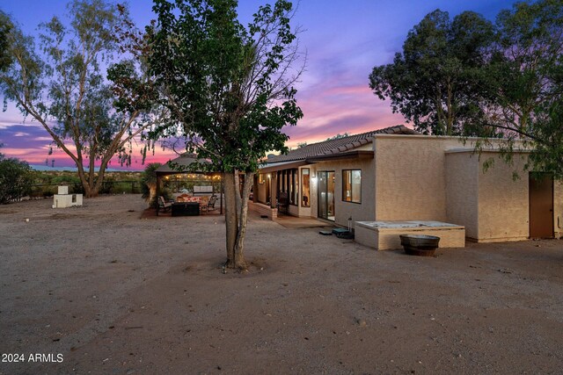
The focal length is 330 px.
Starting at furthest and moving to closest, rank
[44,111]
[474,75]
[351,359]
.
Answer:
1. [44,111]
2. [474,75]
3. [351,359]

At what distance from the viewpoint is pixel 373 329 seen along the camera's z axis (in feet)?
13.2

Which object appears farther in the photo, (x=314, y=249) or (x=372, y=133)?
(x=372, y=133)

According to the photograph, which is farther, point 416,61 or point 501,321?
point 416,61

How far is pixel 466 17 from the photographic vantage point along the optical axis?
2383 centimetres

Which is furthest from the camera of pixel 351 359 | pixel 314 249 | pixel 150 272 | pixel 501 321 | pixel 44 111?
pixel 44 111

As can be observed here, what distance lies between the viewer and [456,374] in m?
3.07

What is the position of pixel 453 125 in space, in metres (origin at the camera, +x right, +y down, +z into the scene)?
(13.35, -4.85, 25.97)

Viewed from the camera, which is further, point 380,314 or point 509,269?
point 509,269

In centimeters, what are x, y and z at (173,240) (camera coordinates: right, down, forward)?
(-324, 159, 1006)

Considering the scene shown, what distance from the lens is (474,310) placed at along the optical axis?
15.2ft

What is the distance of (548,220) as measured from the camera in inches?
411

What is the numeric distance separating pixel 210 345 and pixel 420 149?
9539mm

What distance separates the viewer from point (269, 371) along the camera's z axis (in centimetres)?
312

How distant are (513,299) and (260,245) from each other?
5.79 metres

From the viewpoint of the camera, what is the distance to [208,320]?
4.27 m

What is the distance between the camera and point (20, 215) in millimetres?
16031

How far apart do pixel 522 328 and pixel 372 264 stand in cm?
324

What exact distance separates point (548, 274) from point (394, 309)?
4022mm

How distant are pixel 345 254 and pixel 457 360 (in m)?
4.88

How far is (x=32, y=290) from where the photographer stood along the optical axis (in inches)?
216

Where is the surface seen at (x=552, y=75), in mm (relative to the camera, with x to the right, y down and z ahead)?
(5903, -2430, 7277)

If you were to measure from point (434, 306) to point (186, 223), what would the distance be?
10997mm
